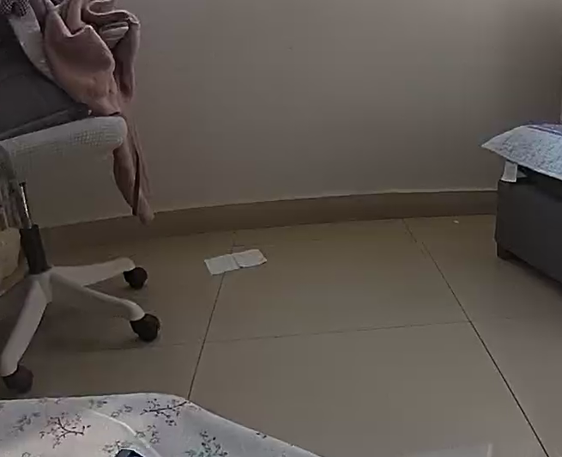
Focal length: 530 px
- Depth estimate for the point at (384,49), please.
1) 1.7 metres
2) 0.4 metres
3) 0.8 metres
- 1) 1.7 metres
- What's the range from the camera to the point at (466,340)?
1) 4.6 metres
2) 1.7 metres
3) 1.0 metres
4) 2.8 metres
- 3) 1.0 metres
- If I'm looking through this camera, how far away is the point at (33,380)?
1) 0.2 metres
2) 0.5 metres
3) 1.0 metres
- 3) 1.0 metres
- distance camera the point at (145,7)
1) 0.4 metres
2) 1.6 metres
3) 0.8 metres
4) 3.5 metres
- 2) 1.6 metres
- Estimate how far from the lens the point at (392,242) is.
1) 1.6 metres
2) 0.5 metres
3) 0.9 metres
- 1) 1.6 metres
